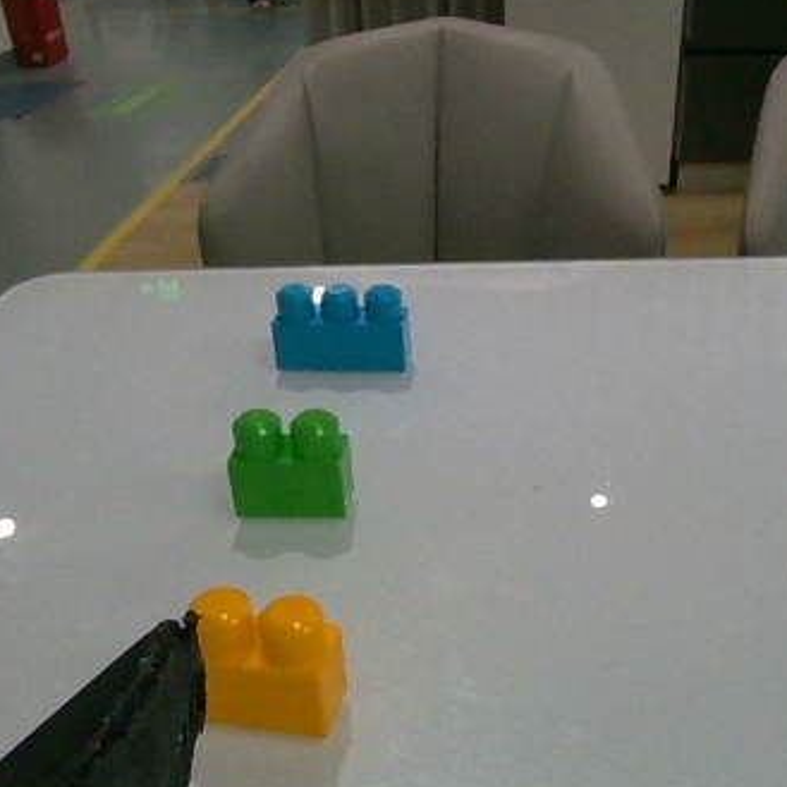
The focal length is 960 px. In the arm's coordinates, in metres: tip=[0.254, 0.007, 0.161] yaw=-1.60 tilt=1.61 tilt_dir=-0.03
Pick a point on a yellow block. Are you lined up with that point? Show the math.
Yellow block: at (269, 663)
Where the gripper would land if lowered vertically: below the picture
Offset right in the picture ≈ -0.086 m
Offset up in the picture ≈ 0.220 m
Picture right, in the arm's axes = (cos(yaw), sin(yaw)) = (cos(-1.60), sin(-1.60)) = (-0.029, -1.000)
Picture up, in the arm's axes = (-sin(yaw), cos(yaw)) = (1.000, -0.029)
Move = offset right × picture right + offset up × picture up = -0.086 × (-0.029, -1.000) + 0.220 × (1.000, -0.029) = (0.222, 0.080) m
Target = tip + move = (0.254, 0.007) + (0.222, 0.080) = (0.476, 0.087) m
Length of the move = √(0.222² + 0.080²) = 0.236 m
Lined up (within 0.02 m)? 0.236 ≥ 0.02, so no
